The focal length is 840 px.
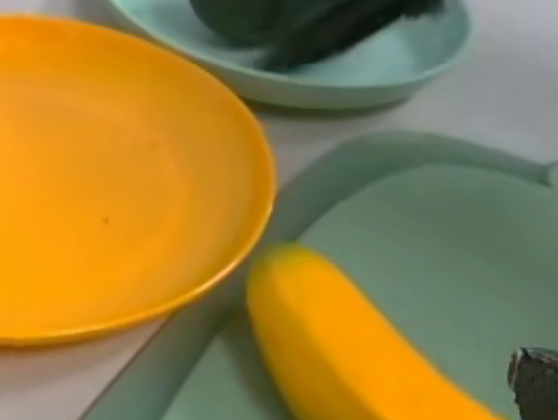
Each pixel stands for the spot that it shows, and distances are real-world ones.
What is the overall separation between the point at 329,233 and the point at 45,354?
12.1 centimetres

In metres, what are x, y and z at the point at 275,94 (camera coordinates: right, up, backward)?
(-0.003, 0.050, -0.379)

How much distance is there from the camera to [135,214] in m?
0.313

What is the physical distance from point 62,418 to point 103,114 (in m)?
0.163

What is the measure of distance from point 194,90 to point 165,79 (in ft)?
0.053

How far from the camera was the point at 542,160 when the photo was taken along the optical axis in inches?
15.59

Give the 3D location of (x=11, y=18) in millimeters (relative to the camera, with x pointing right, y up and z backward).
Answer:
(-121, 87, -376)

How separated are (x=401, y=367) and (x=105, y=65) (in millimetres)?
212

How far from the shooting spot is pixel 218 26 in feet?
1.343

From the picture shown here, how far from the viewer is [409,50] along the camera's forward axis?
45.1 centimetres

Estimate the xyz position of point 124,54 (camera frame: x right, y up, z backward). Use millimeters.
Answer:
(-69, 69, -377)

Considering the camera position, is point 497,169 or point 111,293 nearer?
point 111,293

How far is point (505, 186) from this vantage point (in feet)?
1.217

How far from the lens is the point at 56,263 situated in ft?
0.930

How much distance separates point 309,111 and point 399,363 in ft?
0.619

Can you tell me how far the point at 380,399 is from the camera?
22.0 cm

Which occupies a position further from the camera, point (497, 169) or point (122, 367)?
point (497, 169)

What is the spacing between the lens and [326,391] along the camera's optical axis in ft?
0.743

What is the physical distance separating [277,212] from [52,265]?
92 millimetres

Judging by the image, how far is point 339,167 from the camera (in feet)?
1.188
